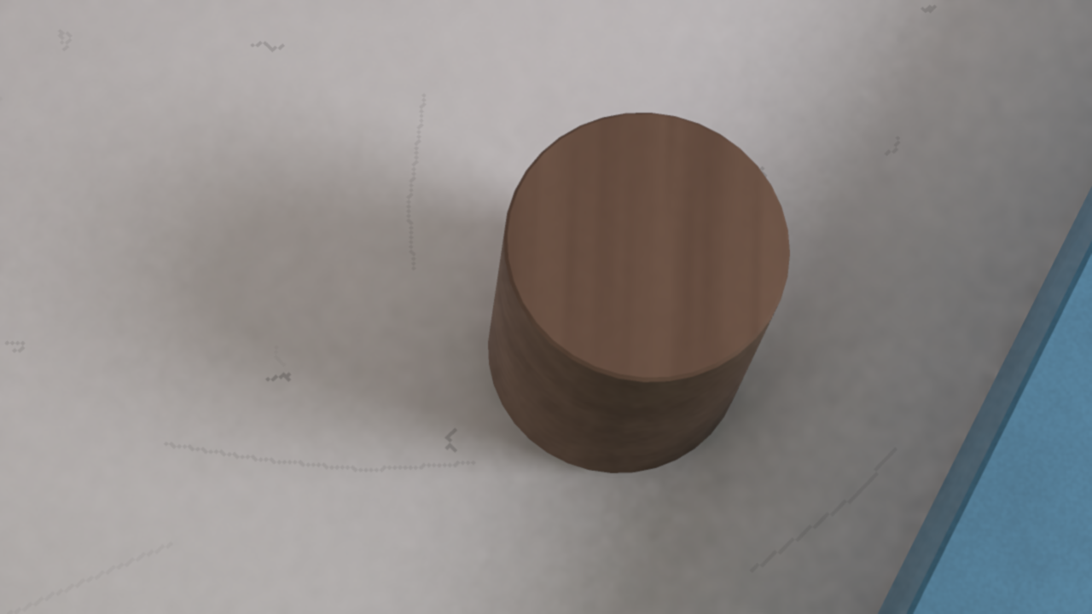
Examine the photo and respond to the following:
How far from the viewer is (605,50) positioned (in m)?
0.44

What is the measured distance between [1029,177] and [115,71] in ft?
0.52

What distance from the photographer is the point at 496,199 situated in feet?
1.40

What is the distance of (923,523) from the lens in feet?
1.35

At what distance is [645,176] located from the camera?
0.37 metres

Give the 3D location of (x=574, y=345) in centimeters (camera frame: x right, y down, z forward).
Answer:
(0.4, 0.6, 36.5)

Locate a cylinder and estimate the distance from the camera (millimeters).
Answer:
(633, 290), 368 millimeters

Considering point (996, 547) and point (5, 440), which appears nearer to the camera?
point (996, 547)

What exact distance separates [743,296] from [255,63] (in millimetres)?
108

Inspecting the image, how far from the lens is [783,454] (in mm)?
416

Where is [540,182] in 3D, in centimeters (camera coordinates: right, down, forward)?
(-0.1, -1.8, 37.3)

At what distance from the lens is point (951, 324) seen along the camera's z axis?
1.395 feet

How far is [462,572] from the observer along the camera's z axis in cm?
40.6

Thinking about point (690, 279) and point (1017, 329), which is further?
point (1017, 329)

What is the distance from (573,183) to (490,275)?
0.05 meters

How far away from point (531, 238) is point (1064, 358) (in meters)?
0.08

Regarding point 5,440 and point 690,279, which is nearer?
point 690,279

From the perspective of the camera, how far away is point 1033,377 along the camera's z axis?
0.37m
